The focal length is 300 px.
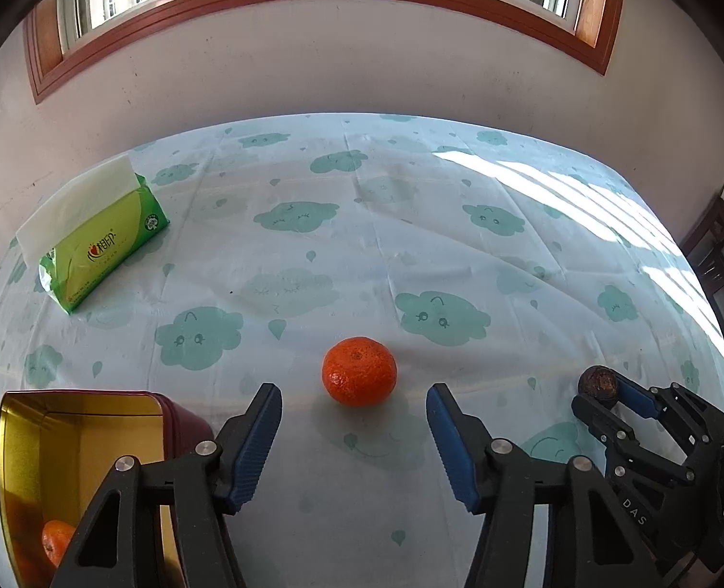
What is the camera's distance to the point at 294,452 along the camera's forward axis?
0.138 meters

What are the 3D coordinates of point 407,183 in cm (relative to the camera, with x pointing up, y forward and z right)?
(11.1, 28.3, 4.6)

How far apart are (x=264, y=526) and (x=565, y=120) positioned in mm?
1000

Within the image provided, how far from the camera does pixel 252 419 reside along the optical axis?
3.39 inches

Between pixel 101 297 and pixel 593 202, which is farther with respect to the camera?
pixel 593 202

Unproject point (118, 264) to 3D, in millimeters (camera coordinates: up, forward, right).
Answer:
(31, 201, -219)

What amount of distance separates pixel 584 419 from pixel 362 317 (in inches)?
6.66

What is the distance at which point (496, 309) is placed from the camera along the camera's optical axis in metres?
0.200

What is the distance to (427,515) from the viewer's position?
0.395 feet

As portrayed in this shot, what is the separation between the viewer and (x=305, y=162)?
0.978ft

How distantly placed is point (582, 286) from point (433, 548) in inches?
9.79

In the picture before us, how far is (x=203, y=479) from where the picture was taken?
0.057m

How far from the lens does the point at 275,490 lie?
0.124 meters

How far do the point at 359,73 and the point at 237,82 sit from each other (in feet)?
0.868

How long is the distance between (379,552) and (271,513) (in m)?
0.060

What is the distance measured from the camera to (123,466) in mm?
53

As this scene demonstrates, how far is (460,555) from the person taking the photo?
105 mm

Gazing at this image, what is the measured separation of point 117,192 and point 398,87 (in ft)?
1.970

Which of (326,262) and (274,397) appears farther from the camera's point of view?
(326,262)

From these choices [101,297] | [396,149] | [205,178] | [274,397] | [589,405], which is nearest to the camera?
[274,397]

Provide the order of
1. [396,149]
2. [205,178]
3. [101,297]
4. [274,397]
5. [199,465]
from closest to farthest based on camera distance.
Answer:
[199,465]
[274,397]
[101,297]
[205,178]
[396,149]

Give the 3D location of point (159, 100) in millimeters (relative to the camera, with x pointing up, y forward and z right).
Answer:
(462, 457, -461)

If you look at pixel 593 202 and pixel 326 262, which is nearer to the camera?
pixel 326 262
